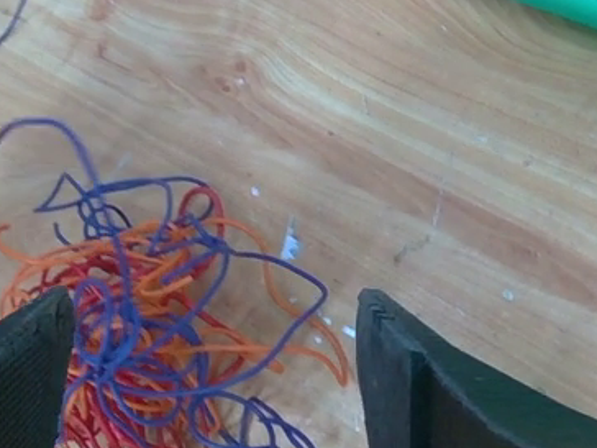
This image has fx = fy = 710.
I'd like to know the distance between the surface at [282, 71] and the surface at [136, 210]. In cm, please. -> Somewhere around 8.6 cm.
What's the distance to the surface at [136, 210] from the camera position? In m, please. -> The surface at [136, 210] sits about 0.303 m away.
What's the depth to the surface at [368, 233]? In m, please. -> The camera is 0.264 m from the surface at [368, 233].
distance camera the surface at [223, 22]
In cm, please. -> About 31.4 cm from the camera.
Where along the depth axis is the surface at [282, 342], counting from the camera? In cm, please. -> About 26.4 cm.
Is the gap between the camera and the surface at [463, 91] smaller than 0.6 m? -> Yes.
